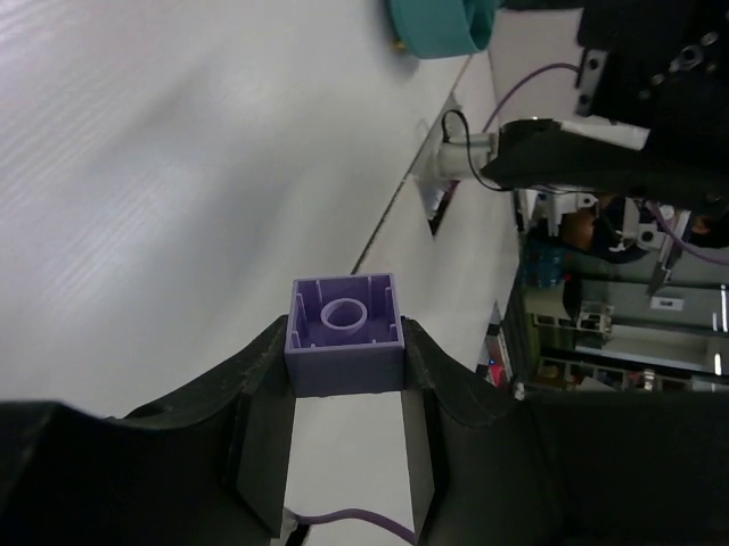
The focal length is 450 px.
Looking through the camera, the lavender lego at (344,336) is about 4.9 inches away.
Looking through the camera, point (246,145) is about 13.4 inches away.
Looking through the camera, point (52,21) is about 8.8 inches away.
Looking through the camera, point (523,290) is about 227.6 inches away.
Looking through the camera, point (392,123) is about 21.2 inches away.
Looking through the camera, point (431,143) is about 25.0 inches away.
